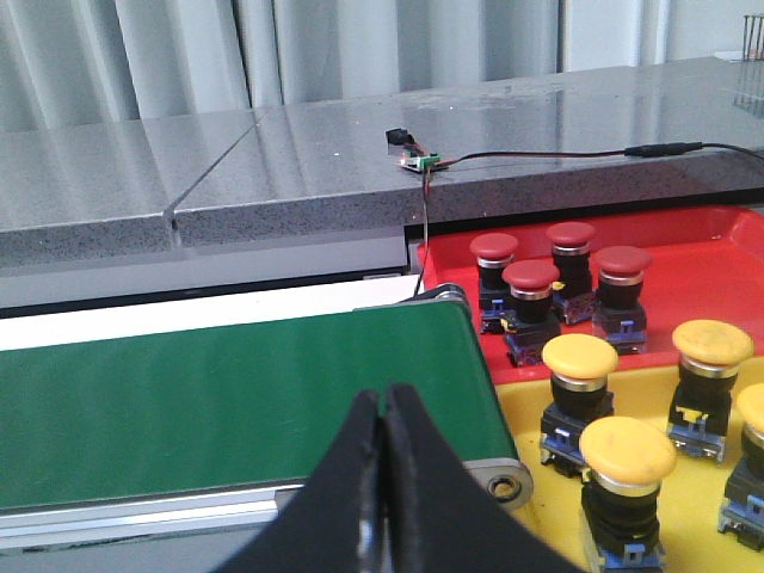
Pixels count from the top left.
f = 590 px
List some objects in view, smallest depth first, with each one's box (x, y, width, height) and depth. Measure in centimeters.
1. yellow tray: [497, 357, 267, 216], 31.5 cm
2. green board: [0, 302, 517, 208], 32.2 cm
3. red-topped black cylinder: [503, 259, 58, 107], 41.4 cm
4. red-topped black cylinder: [593, 246, 60, 109], 41.4 cm
5. red-topped black cylinder: [469, 233, 49, 77], 44.8 cm
6. red-topped black cylinder: [546, 221, 50, 104], 46.8 cm
7. red tray: [425, 207, 339, 177], 54.8 cm

